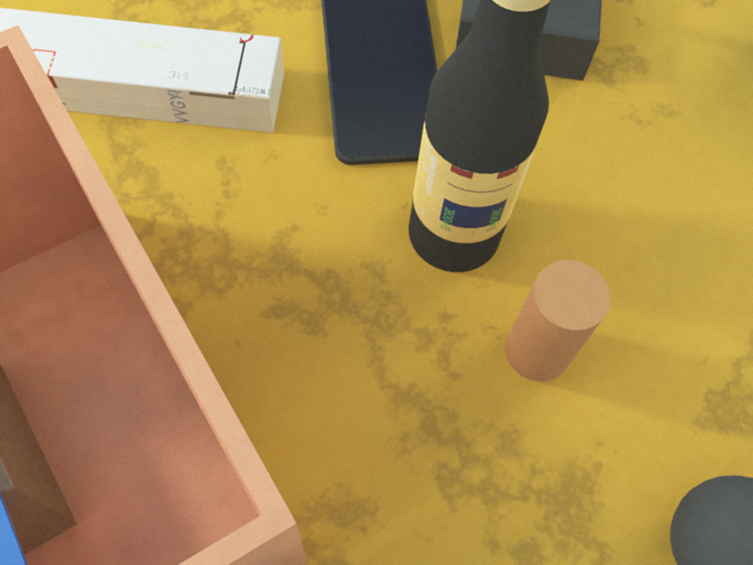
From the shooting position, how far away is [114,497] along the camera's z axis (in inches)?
18.11

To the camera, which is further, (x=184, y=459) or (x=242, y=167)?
(x=242, y=167)

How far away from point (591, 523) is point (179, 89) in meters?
0.362

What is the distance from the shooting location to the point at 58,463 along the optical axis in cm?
46.7

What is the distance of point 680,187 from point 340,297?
0.242 metres

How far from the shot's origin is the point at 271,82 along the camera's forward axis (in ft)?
1.772

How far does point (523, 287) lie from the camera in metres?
0.528

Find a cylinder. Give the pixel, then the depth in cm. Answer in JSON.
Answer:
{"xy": [557, 319], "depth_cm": 42.9}

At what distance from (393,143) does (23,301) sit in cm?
25.3

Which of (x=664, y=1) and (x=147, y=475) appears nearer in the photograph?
(x=147, y=475)

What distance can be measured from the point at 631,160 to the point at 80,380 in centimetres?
38.2

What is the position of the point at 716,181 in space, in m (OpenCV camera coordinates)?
(0.230, -0.068, 0.568)

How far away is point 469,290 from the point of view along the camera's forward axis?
1.724ft

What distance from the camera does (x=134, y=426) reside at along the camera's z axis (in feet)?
1.566

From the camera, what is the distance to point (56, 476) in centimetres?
46.4

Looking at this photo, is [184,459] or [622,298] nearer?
[184,459]

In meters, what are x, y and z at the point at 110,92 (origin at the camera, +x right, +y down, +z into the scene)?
(-0.173, -0.123, 0.546)

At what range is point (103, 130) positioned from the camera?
0.565 metres
